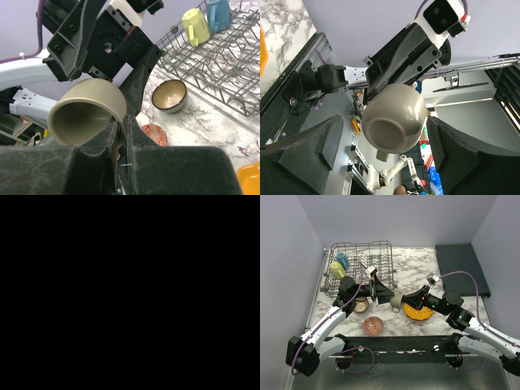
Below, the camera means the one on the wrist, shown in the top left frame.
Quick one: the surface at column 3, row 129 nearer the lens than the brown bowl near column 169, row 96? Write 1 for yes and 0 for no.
0
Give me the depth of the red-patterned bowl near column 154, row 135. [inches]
~18 in.
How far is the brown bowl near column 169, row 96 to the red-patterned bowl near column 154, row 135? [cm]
~14 cm.
